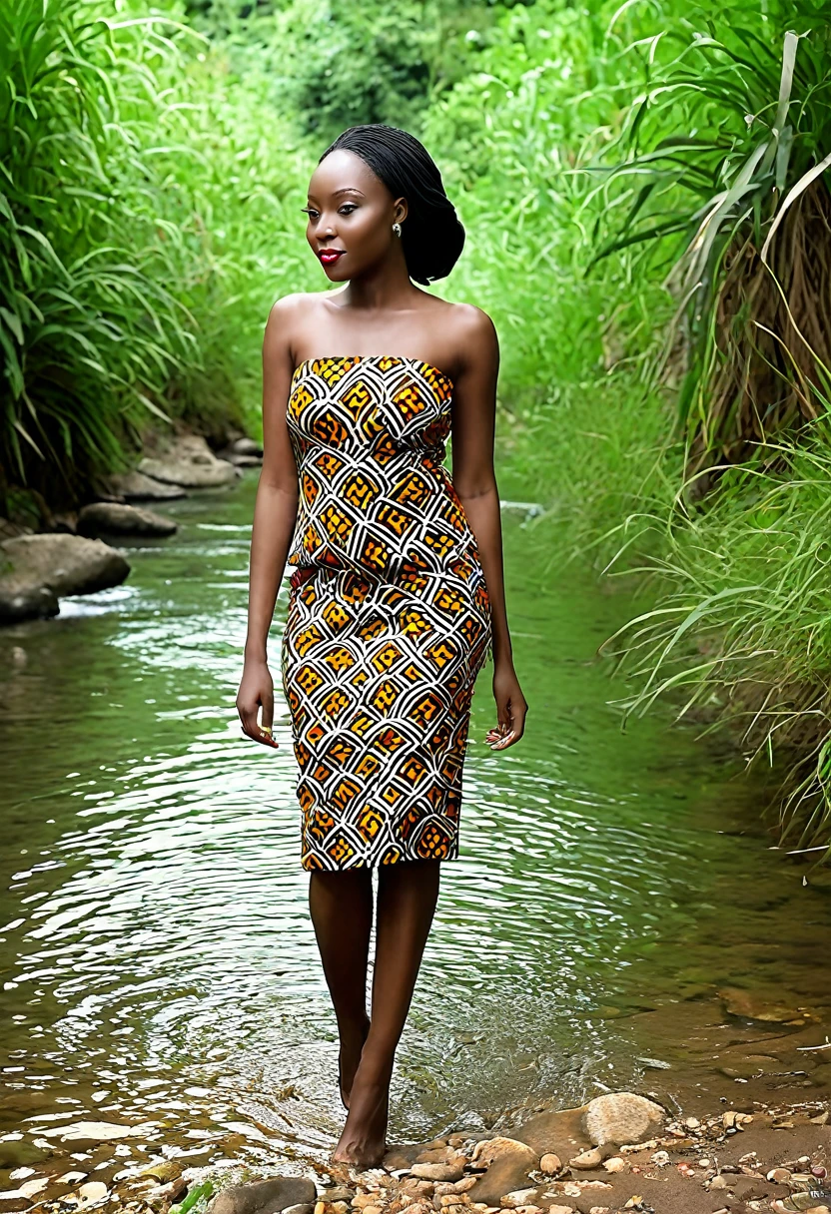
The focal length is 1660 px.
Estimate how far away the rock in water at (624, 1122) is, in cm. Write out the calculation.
Edge pixels: (583, 1122), (665, 1112)
Real size ≈ 12.5 cm
Size in pixels = √((665 − 583)² + (1122 − 1112)²) = 83 px
Depth = focal length × real size / size in pixels = 1660 × 12.5 / 83 = 250.0 cm
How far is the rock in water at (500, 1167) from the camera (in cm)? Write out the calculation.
Edge pixels: (477, 1159), (538, 1159)
Real size ≈ 8.7 cm
Size in pixels = 538 − 477 = 61 px
Depth = focal length × real size / size in pixels = 1660 × 8.7 / 61 = 236.8 cm
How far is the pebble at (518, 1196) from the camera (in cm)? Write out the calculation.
Edge pixels: (500, 1202), (537, 1194)
Real size ≈ 5.2 cm
Size in pixels = √((537 − 500)² + (1202 − 1194)²) = 38 px
Depth = focal length × real size / size in pixels = 1660 × 5.2 / 38 = 227.2 cm
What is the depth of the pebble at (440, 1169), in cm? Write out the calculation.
Edge pixels: (409, 1174), (464, 1167)
Real size ≈ 8.0 cm
Size in pixels = √((464 − 409)² + (1174 − 1167)²) = 55 px
Depth = focal length × real size / size in pixels = 1660 × 8.0 / 55 = 241.5 cm
